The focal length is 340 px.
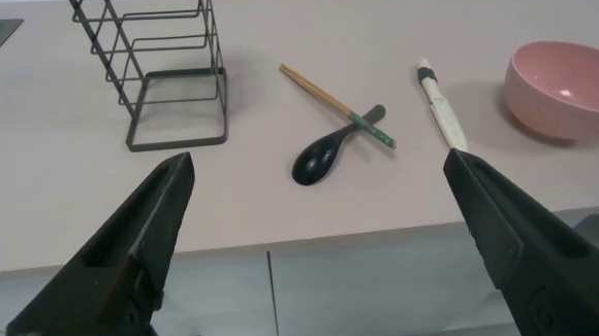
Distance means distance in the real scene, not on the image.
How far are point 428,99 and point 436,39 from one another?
0.19 meters

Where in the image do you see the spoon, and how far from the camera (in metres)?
(328,152), 0.363 metres

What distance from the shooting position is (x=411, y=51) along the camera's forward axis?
571 mm

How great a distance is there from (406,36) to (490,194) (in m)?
0.57

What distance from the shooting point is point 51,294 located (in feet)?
0.23

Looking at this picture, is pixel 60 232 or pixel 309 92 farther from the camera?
pixel 309 92

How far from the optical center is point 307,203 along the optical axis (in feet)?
1.13

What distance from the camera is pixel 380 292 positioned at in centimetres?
53.9

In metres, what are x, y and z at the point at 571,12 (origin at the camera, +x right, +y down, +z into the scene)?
(0.594, -0.340, 0.744)

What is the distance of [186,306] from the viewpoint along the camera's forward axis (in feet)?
1.53

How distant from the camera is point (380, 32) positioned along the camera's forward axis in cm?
61.2

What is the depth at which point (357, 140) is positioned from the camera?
41.1 centimetres

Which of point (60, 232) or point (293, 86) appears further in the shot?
point (293, 86)

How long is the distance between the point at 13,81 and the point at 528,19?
915 millimetres

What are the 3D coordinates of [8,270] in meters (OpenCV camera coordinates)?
(-0.255, 0.090, 0.287)

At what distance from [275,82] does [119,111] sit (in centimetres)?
21.0

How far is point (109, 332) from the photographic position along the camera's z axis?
0.221 ft

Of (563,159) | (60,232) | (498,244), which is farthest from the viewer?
(563,159)
